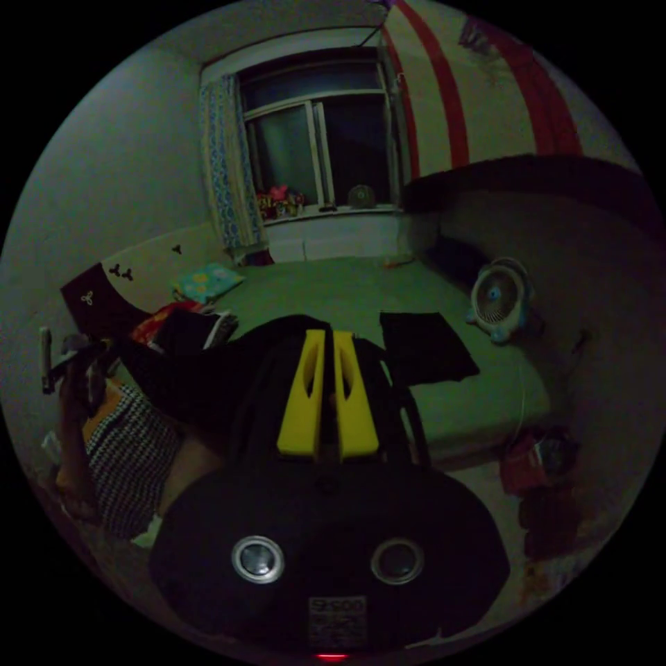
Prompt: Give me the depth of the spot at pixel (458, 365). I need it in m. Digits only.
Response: 0.62

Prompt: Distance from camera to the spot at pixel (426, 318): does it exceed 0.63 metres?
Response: Yes.

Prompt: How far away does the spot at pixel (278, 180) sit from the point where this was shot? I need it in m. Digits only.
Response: 1.76

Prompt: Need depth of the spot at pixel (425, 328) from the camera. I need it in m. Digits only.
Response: 0.80

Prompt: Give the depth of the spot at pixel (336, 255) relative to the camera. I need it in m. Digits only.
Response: 2.01

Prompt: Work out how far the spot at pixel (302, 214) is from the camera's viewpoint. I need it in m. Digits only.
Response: 1.84

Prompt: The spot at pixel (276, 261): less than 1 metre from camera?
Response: No.

